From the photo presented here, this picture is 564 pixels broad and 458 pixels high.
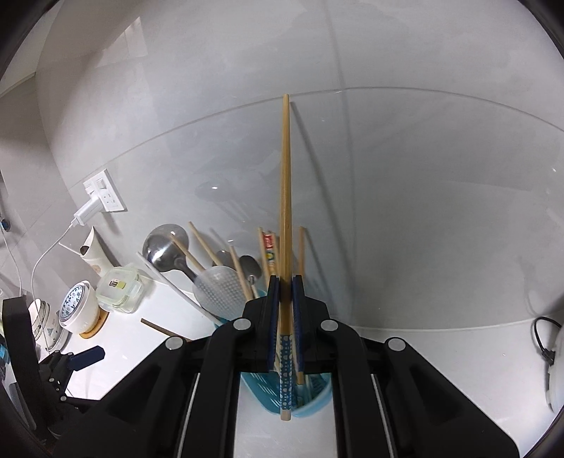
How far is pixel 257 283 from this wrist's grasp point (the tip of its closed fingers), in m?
0.151

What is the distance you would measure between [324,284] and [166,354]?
0.772ft

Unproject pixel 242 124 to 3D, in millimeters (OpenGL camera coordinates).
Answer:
(-38, 89, -167)

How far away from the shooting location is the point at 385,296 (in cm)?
25.4

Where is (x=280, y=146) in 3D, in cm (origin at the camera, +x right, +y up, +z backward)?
(-0.6, 6.9, -17.1)

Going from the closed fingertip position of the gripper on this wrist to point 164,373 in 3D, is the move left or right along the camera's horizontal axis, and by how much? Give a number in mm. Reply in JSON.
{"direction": "left", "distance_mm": 41}

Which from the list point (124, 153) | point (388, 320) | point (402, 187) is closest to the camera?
point (402, 187)

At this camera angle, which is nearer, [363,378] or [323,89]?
[363,378]

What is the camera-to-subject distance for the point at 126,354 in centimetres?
33.5

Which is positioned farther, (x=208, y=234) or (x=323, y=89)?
(x=208, y=234)

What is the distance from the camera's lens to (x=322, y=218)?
207 millimetres

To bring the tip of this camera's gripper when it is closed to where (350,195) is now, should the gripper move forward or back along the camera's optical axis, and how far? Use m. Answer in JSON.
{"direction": "forward", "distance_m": 0.052}

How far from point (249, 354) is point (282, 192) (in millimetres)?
95

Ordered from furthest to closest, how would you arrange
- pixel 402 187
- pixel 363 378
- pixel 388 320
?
1. pixel 388 320
2. pixel 402 187
3. pixel 363 378

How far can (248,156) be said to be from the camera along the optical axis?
0.613ft

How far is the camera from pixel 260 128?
0.165 metres

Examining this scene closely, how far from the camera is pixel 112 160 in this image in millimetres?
250

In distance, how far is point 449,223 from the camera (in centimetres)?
16.1

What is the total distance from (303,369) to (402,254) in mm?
178

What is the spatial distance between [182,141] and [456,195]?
0.876ft

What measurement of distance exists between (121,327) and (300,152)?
591mm

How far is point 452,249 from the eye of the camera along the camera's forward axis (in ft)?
0.578

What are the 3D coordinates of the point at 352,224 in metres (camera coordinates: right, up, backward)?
(0.061, 0.004, -0.200)

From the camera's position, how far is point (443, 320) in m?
0.254

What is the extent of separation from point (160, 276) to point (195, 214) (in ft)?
0.305

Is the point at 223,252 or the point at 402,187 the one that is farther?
the point at 223,252

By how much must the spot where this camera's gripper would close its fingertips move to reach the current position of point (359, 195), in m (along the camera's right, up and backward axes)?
(0.060, 0.066, -0.049)
